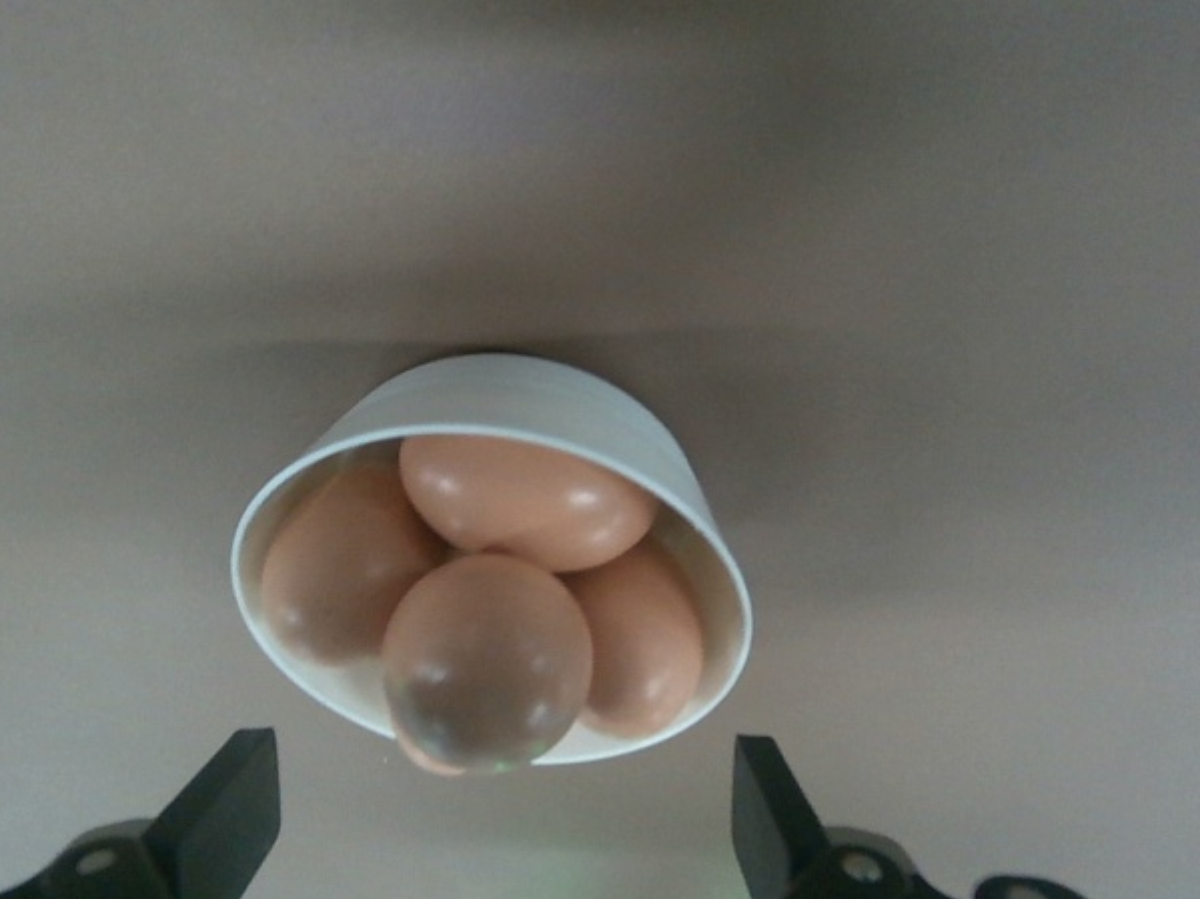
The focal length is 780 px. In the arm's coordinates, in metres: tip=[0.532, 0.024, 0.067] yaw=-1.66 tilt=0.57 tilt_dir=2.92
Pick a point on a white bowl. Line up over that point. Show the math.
White bowl: pixel (485, 395)
Going straight down, the gripper lands at: (513, 751)
Gap right in the image ~ -0.008 m
Gap up in the image ~ 0.060 m
Image right, in the arm's axes = (cos(yaw), sin(yaw)) = (cos(-1.66), sin(-1.66)) = (-0.089, -0.996)
Image up, in the arm's axes = (-sin(yaw), cos(yaw)) = (0.996, -0.089)
Move = gap right * image right + gap up * image up = -0.008 * (-0.089, -0.996) + 0.060 * (0.996, -0.089) = (0.060, 0.003) m
Target = tip + move = (0.532, 0.024) + (0.060, 0.003) = (0.592, 0.027) m
Length of the move = sqrt(0.060**2 + 0.003**2) = 0.060 m
Lined up before the move (within 0.02 m)? 0.060 >= 0.02, so no
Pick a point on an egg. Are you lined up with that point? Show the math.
Egg: pixel (529, 501)
Going straight down, the gripper lands at: (513, 751)
Gap right in the image ~ 0.002 m
Gap up in the image ~ 0.045 m
Image right, in the arm's axes = (cos(yaw), sin(yaw)) = (cos(-1.66), sin(-1.66)) = (-0.089, -0.996)
Image up, in the arm's axes = (-sin(yaw), cos(yaw)) = (0.996, -0.089)
Move = gap right * image right + gap up * image up = 0.002 * (-0.089, -0.996) + 0.045 * (0.996, -0.089) = (0.045, -0.006) m
Target = tip + move = (0.532, 0.024) + (0.045, -0.006) = (0.577, 0.018) m
Length of the move = sqrt(0.045**2 + (-0.006)**2) = 0.045 m
Lined up (within 0.02 m)? 0.045 >= 0.02, so no
